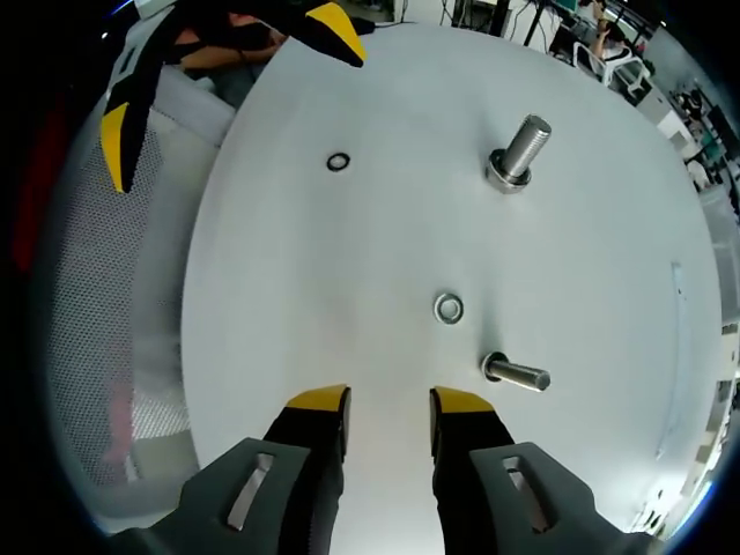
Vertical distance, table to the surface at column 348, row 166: 0.0 centimeters
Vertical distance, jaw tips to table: 1.5 centimeters
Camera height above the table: 15.0 centimeters
